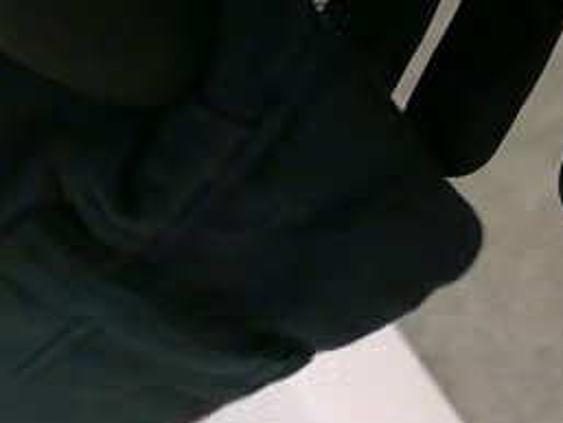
Can you tell how far the point at <417, 349> is from the camera?
A: 41.6 cm
B: 124.9 cm
C: 72.1 cm
D: 216.5 cm
Answer: C: 72.1 cm
Depth-wise, the point at <511, 351> or the point at <445, 132>: which comes first?
A: the point at <445, 132>
B: the point at <511, 351>
Answer: A: the point at <445, 132>
The point at <242, 421> and the point at <410, 410>: how much farther off is the second one?
A: 12.6 cm
B: 20.2 cm
C: 32.5 cm
Answer: A: 12.6 cm
the point at <489, 101> further from lens than the point at <504, 222>
A: Yes
B: No
Answer: B: No
From the point at <489, 101>, how far is the point at <511, 351>?
A: 27.1 cm
B: 57.5 cm
C: 121.9 cm
Answer: B: 57.5 cm
